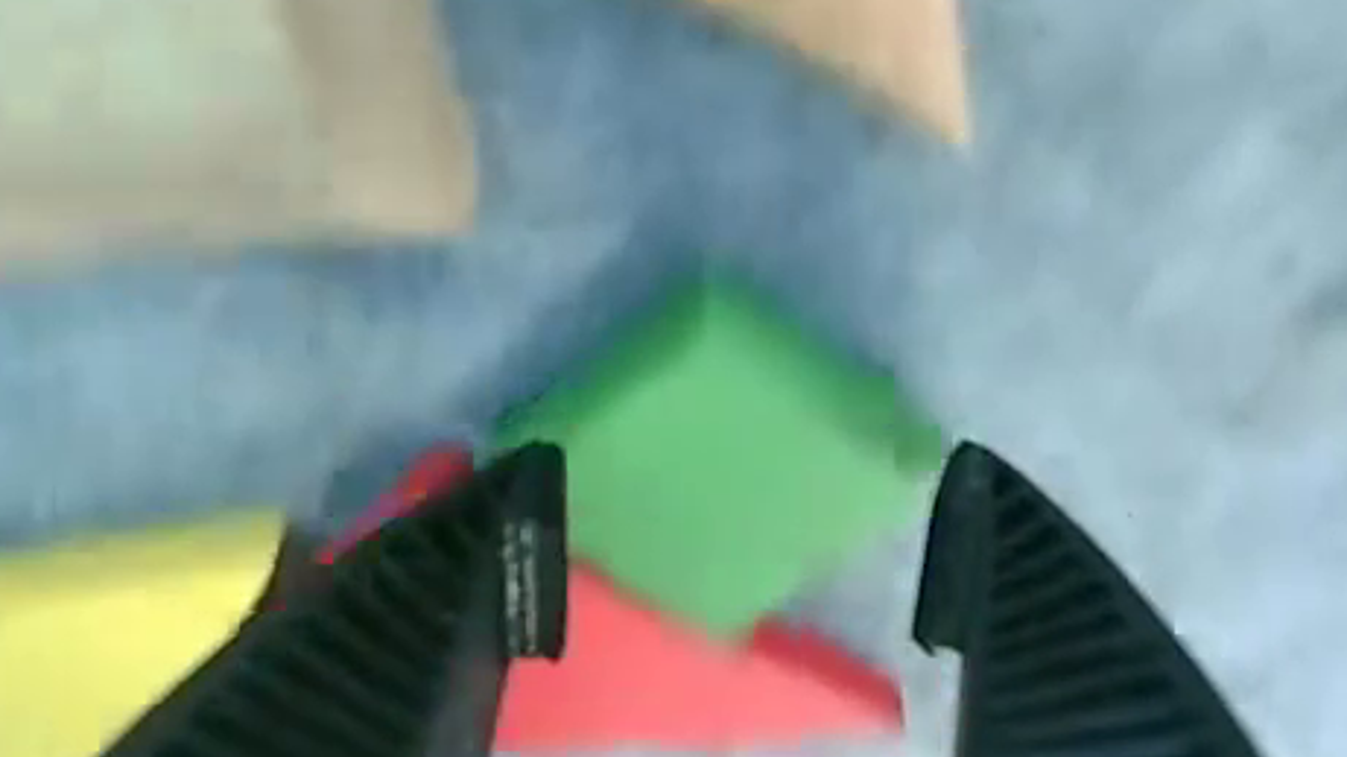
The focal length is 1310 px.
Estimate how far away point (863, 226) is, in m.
0.120
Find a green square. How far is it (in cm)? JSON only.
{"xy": [702, 428], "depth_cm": 12.6}
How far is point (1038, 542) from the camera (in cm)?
10.8
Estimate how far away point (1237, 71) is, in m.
0.108
